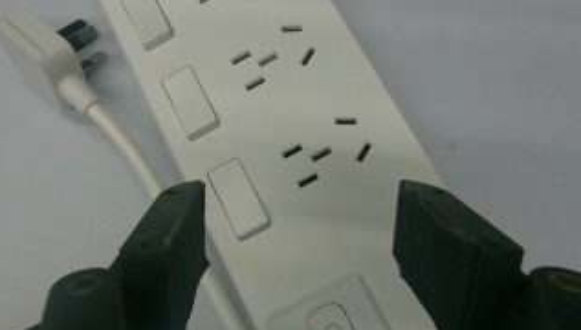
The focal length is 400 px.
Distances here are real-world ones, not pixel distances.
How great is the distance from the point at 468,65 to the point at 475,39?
0.012 meters

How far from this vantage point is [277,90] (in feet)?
0.515

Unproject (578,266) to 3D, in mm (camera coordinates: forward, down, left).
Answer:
(161, 40, -112)

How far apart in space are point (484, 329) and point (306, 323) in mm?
76

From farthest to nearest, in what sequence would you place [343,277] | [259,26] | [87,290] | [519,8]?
[519,8]
[259,26]
[343,277]
[87,290]

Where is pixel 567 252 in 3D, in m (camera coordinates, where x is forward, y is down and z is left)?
(0.162, 0.035, -0.109)

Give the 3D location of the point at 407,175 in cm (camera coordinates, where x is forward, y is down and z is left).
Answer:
(14.8, 0.4, -4.2)

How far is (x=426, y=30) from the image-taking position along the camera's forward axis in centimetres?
18.4

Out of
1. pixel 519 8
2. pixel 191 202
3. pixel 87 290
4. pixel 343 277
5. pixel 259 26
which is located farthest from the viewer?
pixel 519 8

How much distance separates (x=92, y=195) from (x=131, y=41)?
0.236ft

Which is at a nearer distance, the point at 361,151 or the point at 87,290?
the point at 87,290

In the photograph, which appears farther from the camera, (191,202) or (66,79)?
(66,79)

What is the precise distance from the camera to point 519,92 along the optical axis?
0.577 ft

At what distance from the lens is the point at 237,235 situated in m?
0.145

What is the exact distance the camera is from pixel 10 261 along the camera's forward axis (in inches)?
6.90

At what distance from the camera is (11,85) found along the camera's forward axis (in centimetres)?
19.4

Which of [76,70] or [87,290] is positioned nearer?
[87,290]

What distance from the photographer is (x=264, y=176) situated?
0.150 meters

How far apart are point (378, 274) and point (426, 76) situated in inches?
3.58

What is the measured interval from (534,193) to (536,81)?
1.89 inches

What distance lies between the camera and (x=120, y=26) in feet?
0.547

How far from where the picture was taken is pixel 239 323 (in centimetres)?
15.6

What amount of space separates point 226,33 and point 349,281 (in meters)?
0.108
